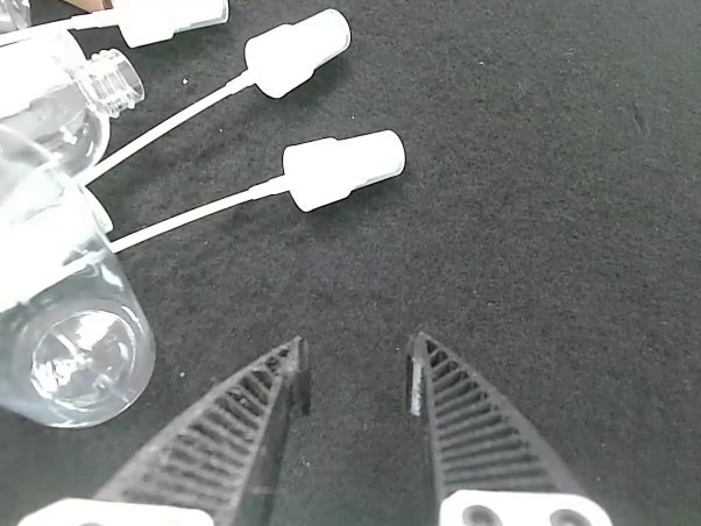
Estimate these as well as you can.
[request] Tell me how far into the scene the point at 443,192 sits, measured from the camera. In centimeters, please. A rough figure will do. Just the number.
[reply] 21
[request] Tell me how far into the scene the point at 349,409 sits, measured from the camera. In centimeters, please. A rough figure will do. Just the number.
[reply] 17
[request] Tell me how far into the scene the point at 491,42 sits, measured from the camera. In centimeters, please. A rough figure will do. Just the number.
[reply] 24
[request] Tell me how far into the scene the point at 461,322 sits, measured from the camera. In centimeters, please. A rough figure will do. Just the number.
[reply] 19
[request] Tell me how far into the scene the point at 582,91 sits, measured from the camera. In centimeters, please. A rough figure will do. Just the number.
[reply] 24
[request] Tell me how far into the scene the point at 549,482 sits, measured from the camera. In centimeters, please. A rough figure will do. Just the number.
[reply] 8
